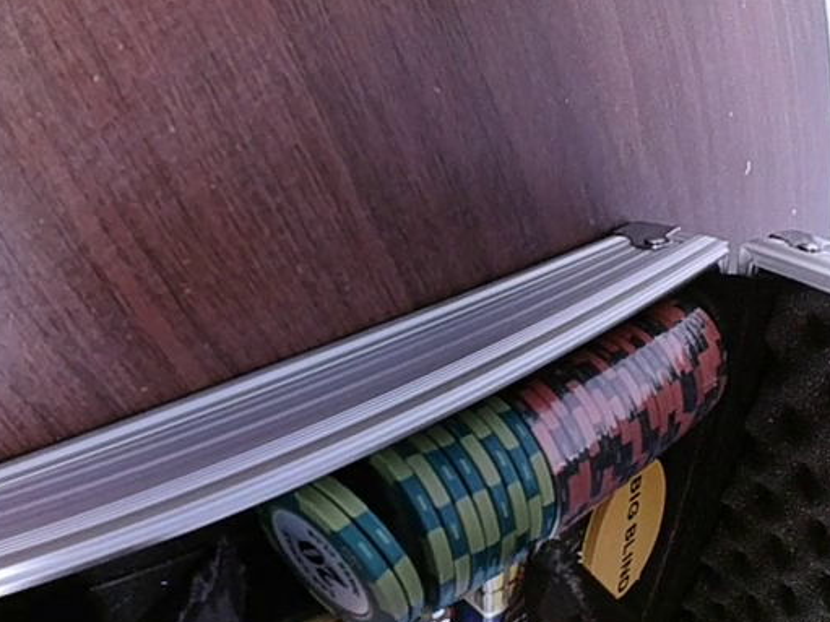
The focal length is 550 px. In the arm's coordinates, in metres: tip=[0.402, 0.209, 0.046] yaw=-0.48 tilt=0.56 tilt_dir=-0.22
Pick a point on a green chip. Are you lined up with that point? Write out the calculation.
Green chip: at (333, 557)
Going straight down, the gripper lands at: (385, 572)
Offset right in the picture: about -0.010 m
Offset up in the picture: about 0.010 m
Picture right, in the arm's axes = (cos(yaw), sin(yaw)) = (cos(-0.48), sin(-0.48)) = (0.887, -0.462)
Picture up, in the arm's axes = (-sin(yaw), cos(yaw)) = (0.462, 0.887)
Move = offset right * picture right + offset up * picture up = -0.010 * (0.887, -0.462) + 0.010 * (0.462, 0.887) = (-0.004, 0.013) m
New position = tip + move = (0.402, 0.209) + (-0.004, 0.013) = (0.398, 0.222) m
Length of the move = sqrt((-0.004)^2 + 0.013^2) = 0.014 m
Lined up (within 0.02 m)? 0.014 < 0.02, so yes
